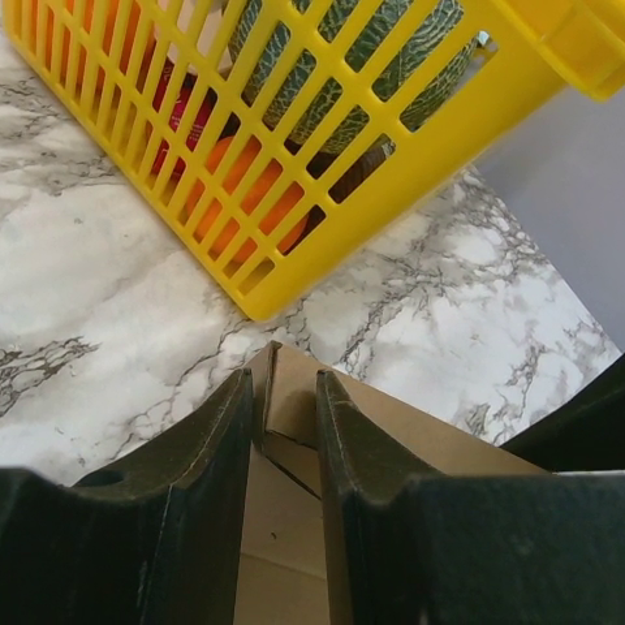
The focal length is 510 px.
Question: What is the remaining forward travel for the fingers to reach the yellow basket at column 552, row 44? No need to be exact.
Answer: Counting only the direction the gripper points, the yellow basket at column 552, row 44 is ahead of the jaw tips by 73 mm.

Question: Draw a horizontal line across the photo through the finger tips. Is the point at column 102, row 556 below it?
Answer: Yes.

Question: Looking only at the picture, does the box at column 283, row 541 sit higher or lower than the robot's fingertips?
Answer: In the picture, the box at column 283, row 541 appears lower than the robot's fingertips.

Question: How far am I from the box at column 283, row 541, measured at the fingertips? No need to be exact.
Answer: From the end effector fingertips to the box at column 283, row 541 it is 45 mm.

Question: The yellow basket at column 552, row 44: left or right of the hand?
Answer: From the hand's current position, the yellow basket at column 552, row 44 is to the right.

